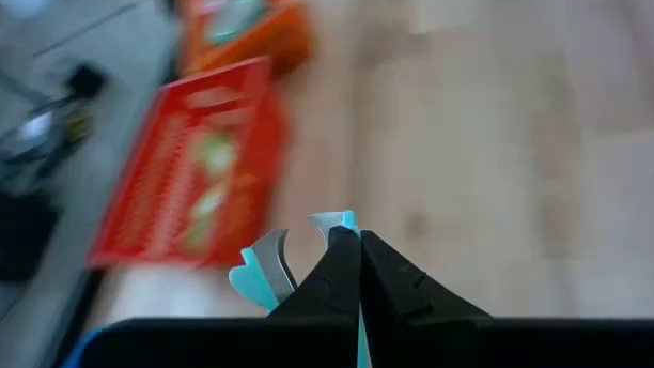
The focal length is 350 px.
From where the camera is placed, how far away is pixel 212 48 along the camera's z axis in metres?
0.361

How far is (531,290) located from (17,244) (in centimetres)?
251.4

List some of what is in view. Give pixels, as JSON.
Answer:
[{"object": "stapler remover", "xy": [262, 270]}]

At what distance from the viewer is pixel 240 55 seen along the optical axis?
350 millimetres

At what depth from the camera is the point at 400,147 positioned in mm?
265

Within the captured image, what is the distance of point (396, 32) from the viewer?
319 mm

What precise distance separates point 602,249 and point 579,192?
0.113 feet

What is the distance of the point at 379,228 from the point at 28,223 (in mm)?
2433

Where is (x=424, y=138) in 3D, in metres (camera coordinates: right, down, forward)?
(0.073, -0.034, 0.259)

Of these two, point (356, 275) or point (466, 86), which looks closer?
point (356, 275)

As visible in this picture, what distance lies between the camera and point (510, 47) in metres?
0.258

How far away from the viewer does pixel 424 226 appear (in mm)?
231

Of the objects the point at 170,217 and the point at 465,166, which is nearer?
the point at 465,166

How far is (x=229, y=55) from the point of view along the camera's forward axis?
348 millimetres

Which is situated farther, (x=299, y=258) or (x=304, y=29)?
(x=304, y=29)

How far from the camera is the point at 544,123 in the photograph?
0.223m

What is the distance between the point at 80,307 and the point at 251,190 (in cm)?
23.4

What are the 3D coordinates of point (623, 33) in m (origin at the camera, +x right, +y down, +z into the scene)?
(0.194, -0.098, 0.225)
